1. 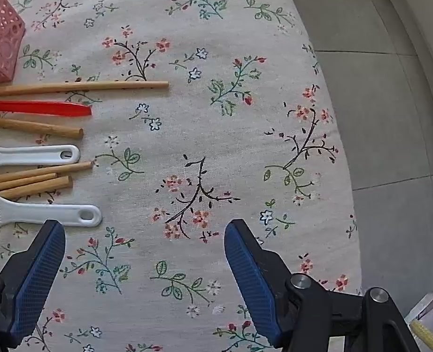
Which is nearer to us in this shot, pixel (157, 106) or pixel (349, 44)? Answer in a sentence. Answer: The nearer one is pixel (157, 106).
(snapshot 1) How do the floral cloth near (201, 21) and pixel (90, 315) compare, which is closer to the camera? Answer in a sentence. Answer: I'd say pixel (90, 315).
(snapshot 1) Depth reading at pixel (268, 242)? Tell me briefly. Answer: Looks like 18.7 cm.
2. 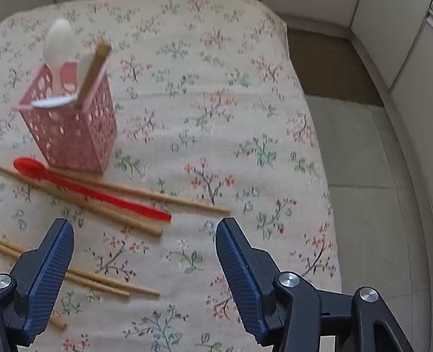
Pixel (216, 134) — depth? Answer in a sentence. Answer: The depth is 33.9 cm.
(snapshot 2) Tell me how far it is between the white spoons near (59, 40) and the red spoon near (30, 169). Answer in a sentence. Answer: It's about 14.8 cm.
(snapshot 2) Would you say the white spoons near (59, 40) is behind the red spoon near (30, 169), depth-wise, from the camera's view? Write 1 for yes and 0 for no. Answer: 0
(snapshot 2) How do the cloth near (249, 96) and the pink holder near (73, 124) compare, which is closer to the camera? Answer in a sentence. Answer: The pink holder is nearer the lens.
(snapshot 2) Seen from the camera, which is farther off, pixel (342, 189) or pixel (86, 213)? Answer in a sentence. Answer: It would be pixel (342, 189).
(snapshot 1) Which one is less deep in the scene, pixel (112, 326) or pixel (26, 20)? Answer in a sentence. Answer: The nearer one is pixel (112, 326).
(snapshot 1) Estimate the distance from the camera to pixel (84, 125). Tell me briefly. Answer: About 19.2 cm from the camera.
